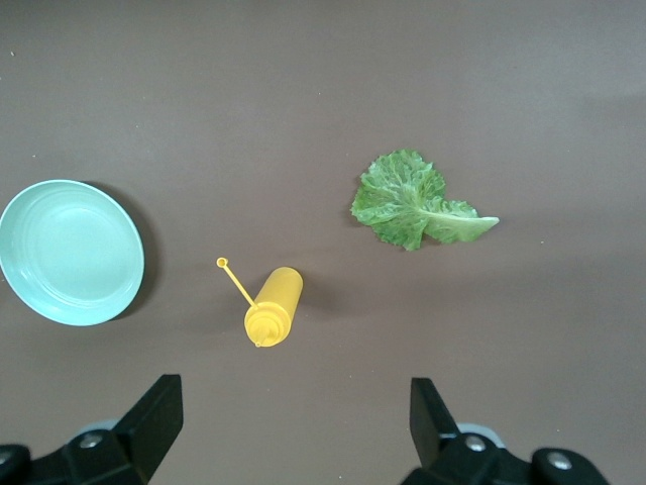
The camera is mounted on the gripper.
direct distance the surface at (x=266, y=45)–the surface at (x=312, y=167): 15.6 cm
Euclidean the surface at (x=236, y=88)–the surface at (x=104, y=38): 17.5 cm
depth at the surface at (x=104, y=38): 48.1 cm
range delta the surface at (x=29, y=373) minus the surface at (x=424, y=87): 10.7 cm
